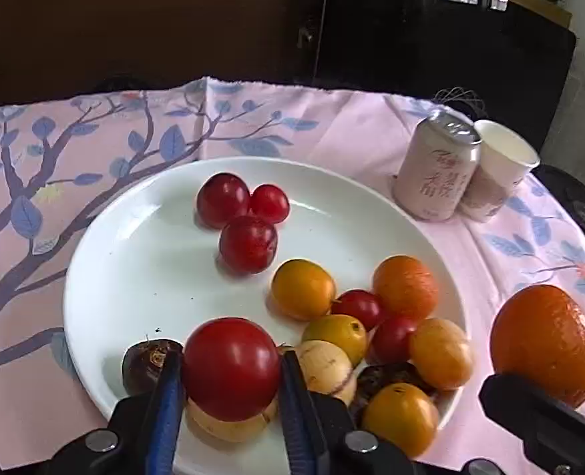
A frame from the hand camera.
(1) Can you tell me which is farther away, the point at (x=171, y=375) or the point at (x=80, y=291)? Use a full sentence.
Solution: Depth comparison of the point at (x=171, y=375) and the point at (x=80, y=291): the farther is the point at (x=80, y=291).
(2) What's the distance between the point at (x=260, y=221) and the point at (x=80, y=291), in cm? Use a full sentence.
Solution: The distance separating the point at (x=260, y=221) and the point at (x=80, y=291) is roughly 12 cm.
(3) In this picture, how far from the camera is the point at (x=165, y=86), in cm? Tell me briefly.
Solution: The depth at the point at (x=165, y=86) is 97 cm.
(4) For this photo, is the point at (x=120, y=221) or the point at (x=114, y=415) closer to the camera? Use a full sentence.
Solution: Measured from the camera, the closer of the point at (x=120, y=221) and the point at (x=114, y=415) is the point at (x=114, y=415).
